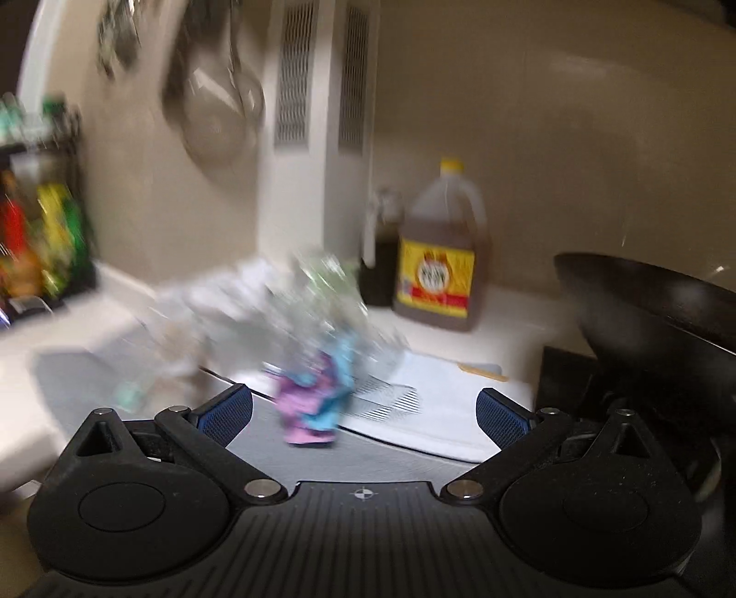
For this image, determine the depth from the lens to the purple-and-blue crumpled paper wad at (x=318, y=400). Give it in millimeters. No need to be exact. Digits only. 264
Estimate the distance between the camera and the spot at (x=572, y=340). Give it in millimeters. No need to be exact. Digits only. 492
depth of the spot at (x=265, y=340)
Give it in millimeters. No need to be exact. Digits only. 329
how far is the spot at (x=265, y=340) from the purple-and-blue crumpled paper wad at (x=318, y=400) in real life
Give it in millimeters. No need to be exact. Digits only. 98
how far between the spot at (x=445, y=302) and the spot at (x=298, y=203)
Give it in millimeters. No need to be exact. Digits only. 291
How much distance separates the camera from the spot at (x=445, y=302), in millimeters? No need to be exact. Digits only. 508
